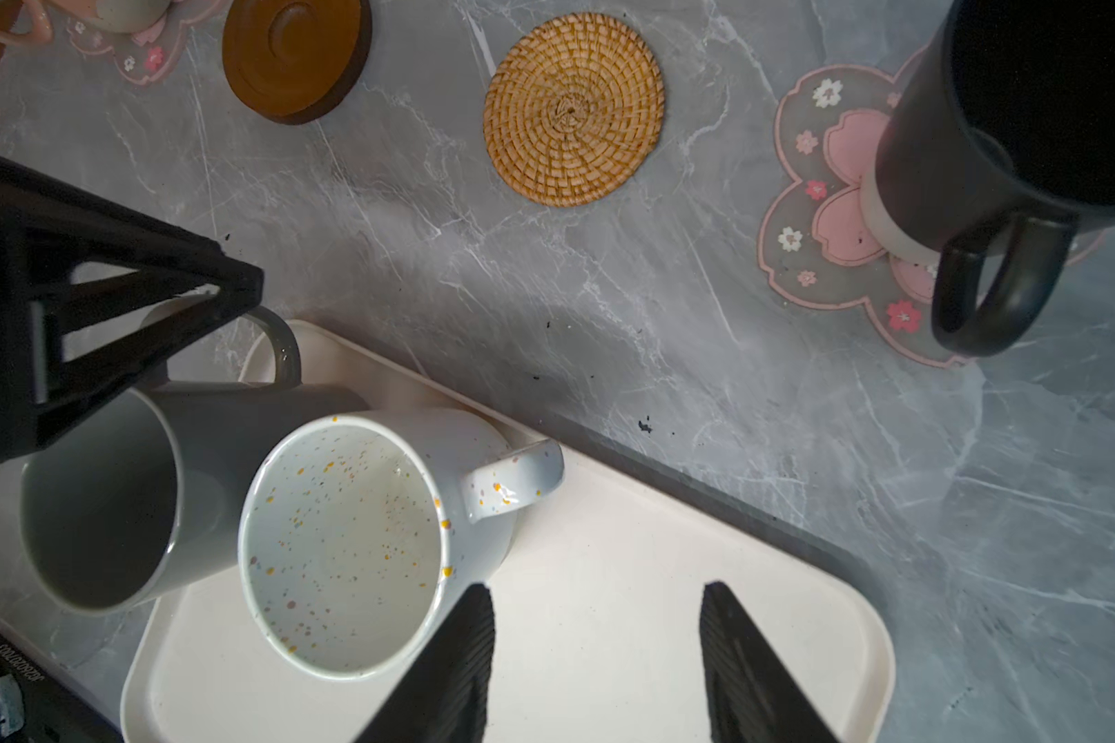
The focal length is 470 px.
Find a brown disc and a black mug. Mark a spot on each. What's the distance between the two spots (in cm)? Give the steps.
Brown disc: at (572, 111), depth: about 26.8 cm
Black mug: at (1083, 111), depth: about 18.2 cm
Difference in the image plane: about 20.8 cm
Depth difference = 26.8 - 18.2 = 8.6 cm
Distance = sqrt(difference in the image plane^2 + depth difference^2) = sqrt(20.8^2 + 8.6^2) = 22.5 cm
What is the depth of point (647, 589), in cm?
23.8
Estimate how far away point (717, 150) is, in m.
0.254
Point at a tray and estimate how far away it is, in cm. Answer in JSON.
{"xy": [595, 690], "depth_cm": 23.9}
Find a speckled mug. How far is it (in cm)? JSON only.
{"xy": [384, 503], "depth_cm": 25.3}
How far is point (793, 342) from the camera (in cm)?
23.7
